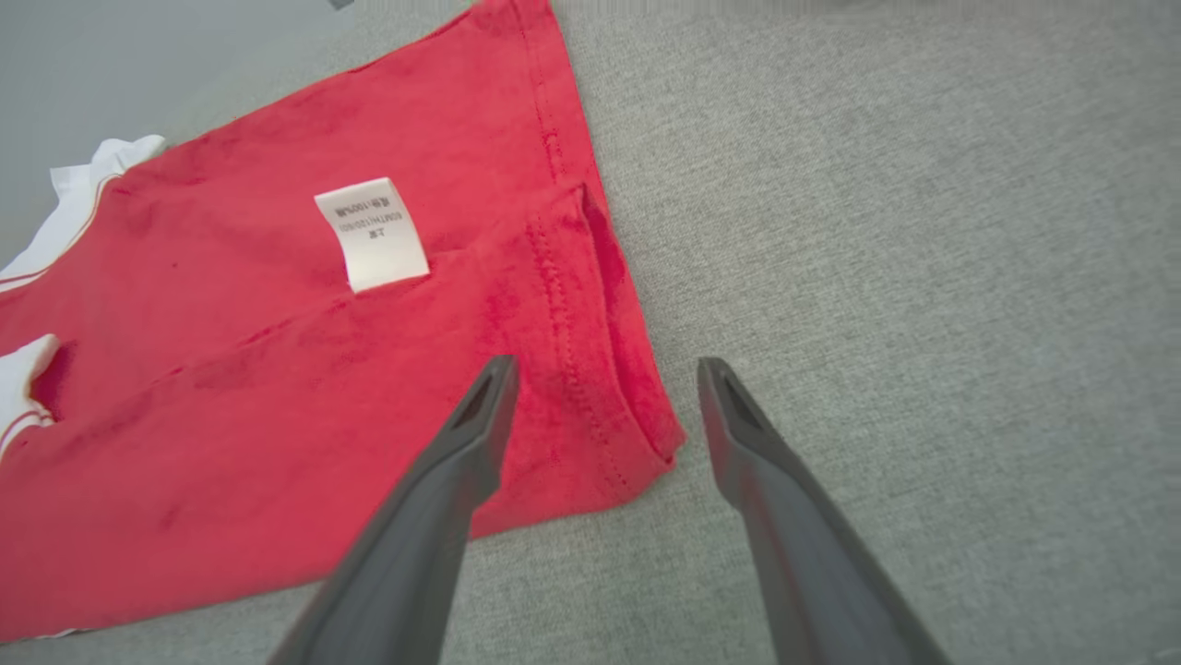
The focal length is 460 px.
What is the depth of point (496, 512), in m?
0.131
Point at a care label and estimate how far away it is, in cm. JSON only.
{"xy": [371, 234], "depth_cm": 14.6}
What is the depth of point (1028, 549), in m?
0.099
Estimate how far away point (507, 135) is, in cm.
18.5
